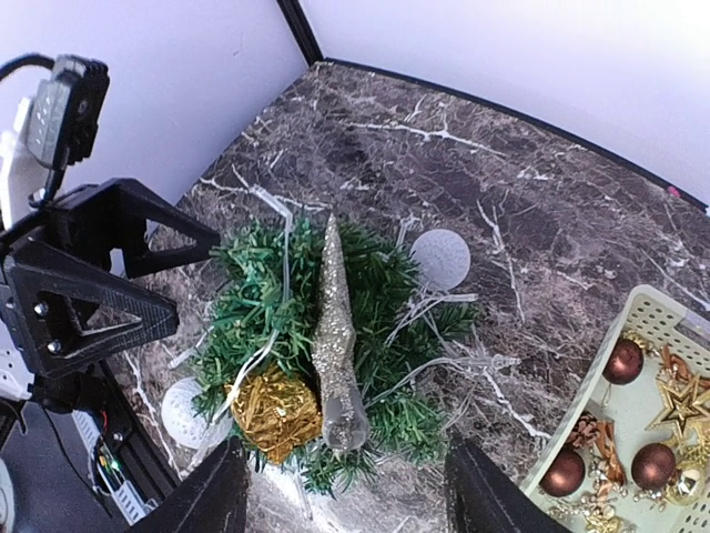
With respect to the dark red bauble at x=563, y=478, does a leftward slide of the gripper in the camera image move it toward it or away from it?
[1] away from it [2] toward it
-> 1
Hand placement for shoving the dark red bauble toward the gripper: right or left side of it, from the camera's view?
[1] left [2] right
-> 2
